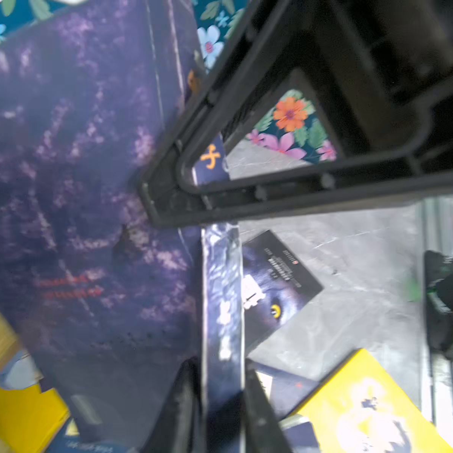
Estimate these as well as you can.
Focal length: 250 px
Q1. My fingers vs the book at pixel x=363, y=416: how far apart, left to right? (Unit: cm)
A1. 19.8cm to the right

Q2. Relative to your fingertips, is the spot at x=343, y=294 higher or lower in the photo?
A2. higher

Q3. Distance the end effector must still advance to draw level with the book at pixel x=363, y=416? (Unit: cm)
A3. about 14.1cm

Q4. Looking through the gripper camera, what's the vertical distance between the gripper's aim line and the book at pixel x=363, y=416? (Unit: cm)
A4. 28.9cm down

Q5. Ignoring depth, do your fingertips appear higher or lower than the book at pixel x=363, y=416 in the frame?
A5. higher

